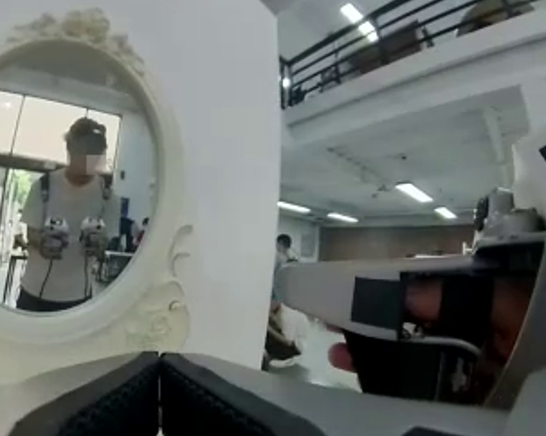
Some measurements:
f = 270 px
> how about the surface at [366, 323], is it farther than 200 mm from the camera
no
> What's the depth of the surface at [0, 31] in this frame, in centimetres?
roughly 28.3 cm
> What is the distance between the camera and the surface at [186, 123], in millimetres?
roughly 597 mm
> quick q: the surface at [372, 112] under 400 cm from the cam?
yes
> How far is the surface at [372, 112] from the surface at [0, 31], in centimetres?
roughly 286.9 cm
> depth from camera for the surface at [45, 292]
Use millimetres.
roughly 379 mm
